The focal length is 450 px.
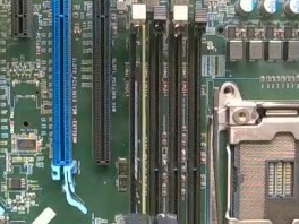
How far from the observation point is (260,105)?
0.240 m

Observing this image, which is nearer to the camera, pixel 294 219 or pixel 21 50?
pixel 21 50

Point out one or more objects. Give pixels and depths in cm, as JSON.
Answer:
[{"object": "empty CPU socket", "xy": [282, 171], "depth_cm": 24.8}]

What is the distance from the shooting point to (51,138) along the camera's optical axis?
23.4 cm

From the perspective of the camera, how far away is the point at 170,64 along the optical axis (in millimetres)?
234

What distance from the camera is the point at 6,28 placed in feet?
0.741

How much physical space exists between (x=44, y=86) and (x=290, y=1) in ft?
0.446

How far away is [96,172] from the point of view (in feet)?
0.782

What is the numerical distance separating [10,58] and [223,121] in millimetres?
117

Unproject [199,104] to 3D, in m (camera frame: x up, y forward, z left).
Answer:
(0.004, 0.236, -0.026)

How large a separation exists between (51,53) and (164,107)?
0.215 ft

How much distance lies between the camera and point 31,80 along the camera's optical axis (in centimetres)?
23.0

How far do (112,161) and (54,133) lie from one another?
36 millimetres

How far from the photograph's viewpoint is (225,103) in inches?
9.47

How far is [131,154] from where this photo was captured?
23.8cm

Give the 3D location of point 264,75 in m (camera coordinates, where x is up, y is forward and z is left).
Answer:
(0.020, 0.243, -0.061)
